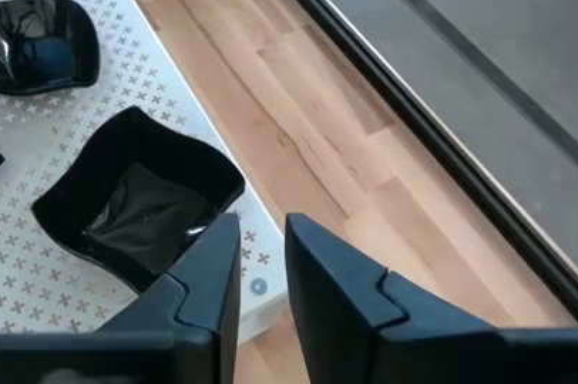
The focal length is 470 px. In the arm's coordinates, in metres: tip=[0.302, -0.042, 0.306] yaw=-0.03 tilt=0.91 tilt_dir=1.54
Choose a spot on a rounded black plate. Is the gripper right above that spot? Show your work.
Rounded black plate: at (32, 41)
Spot straight below the gripper: (239, 382)
Gap right in the picture ≈ -0.144 m
Gap up in the picture ≈ 0.191 m
Picture right, in the arm's axes = (cos(yaw), sin(yaw)) = (cos(-0.03), sin(-0.03)) = (1.000, -0.030)
Picture up, in the arm's axes = (-sin(yaw), cos(yaw)) = (0.030, 1.000)
Move = gap right · picture right + gap up · picture up = -0.144 · (1.000, -0.030) + 0.191 · (0.030, 1.000) = (-0.138, 0.195) m
Goal = tip + move = (0.302, -0.042) + (-0.138, 0.195) = (0.164, 0.153) m
Distance to move = √((-0.138)² + 0.195²) = 0.239 m
Lined up (within 0.02 m)? 0.239 ≥ 0.02, so no
